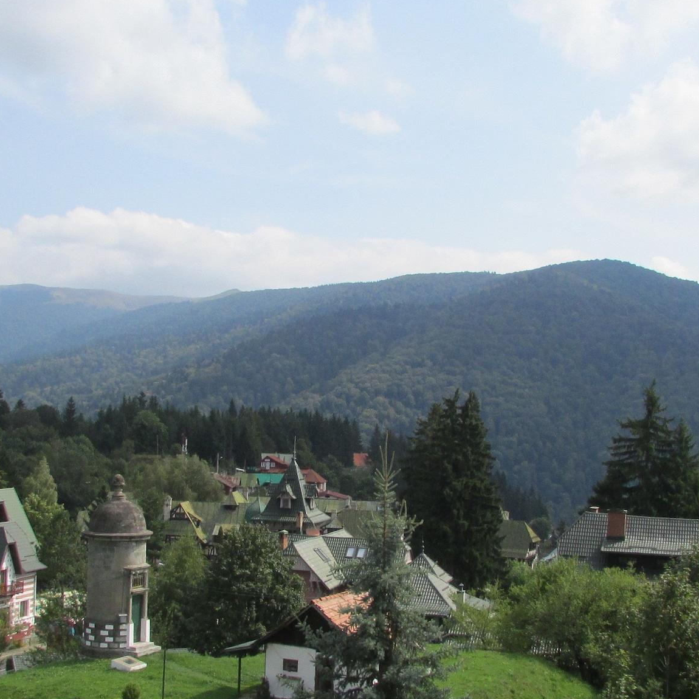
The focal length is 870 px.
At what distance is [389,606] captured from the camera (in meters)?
11.2

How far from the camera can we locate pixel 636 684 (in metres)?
22.4

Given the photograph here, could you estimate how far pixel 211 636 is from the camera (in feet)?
108

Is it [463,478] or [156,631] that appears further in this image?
[463,478]

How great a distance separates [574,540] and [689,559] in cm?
1896

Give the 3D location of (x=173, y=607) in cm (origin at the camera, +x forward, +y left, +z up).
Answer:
(3834, 795, -1169)

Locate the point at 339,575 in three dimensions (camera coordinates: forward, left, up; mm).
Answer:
(11864, 141, -3168)

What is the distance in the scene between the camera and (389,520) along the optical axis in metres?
11.8

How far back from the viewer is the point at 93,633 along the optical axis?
3106 cm

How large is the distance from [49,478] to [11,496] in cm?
2071

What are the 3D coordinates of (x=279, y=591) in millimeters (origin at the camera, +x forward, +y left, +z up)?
(33100, 2738, -9466)

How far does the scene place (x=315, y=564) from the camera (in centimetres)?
4890

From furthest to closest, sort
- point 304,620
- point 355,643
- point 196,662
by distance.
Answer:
point 196,662
point 304,620
point 355,643

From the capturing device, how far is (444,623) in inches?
1325

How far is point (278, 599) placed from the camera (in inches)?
1299

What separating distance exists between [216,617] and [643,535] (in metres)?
25.5

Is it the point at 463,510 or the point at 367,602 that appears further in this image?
the point at 463,510

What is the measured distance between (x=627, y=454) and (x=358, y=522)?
5046 centimetres

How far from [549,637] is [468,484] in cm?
1992

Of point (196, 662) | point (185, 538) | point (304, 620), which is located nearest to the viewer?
point (304, 620)

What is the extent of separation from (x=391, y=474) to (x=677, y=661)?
1606cm

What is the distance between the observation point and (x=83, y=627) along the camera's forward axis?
3190 cm

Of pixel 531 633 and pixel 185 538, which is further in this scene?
pixel 185 538
